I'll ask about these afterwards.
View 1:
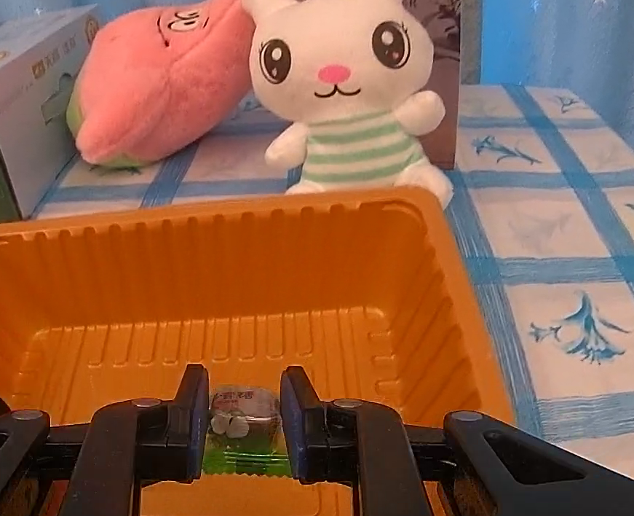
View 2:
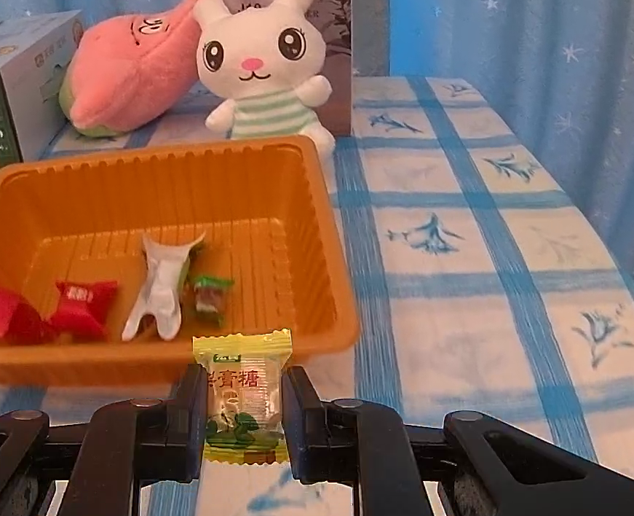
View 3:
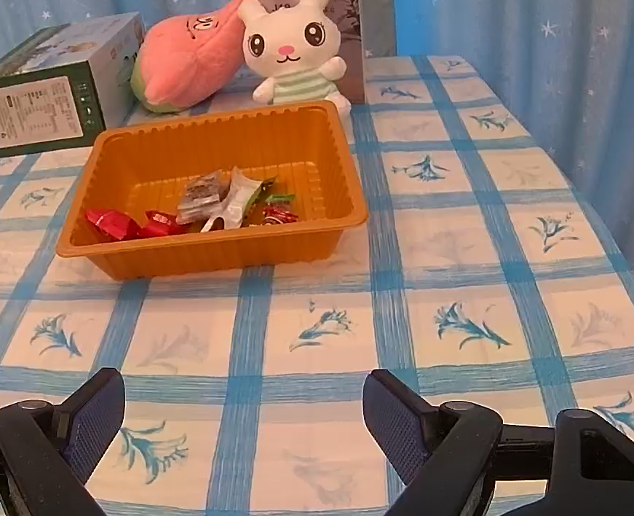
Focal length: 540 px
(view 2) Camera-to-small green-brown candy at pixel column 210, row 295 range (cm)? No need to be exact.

37cm

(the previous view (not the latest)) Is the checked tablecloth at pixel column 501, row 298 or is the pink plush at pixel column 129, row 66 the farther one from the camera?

the pink plush

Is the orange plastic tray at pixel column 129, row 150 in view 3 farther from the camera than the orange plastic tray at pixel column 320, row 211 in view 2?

yes

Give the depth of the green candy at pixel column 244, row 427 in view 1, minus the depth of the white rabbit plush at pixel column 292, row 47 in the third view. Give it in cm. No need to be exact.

-49cm

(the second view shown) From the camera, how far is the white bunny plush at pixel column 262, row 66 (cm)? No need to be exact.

46cm

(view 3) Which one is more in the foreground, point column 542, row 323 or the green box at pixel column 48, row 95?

point column 542, row 323

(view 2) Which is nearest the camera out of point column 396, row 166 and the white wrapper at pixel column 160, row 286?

the white wrapper at pixel column 160, row 286

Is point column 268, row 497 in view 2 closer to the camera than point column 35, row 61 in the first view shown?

yes

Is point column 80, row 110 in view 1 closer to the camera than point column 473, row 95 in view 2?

yes

